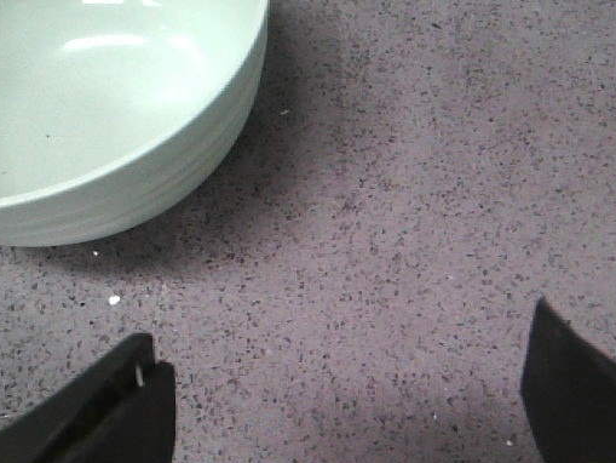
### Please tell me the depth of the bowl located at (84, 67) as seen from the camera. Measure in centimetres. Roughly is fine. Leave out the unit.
33

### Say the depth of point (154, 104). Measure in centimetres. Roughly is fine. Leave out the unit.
32

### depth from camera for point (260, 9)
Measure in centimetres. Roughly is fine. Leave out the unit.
22

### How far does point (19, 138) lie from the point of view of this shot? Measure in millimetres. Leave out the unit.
309

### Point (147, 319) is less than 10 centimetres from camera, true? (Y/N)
N.

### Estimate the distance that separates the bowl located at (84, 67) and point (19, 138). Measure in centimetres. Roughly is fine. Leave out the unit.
5

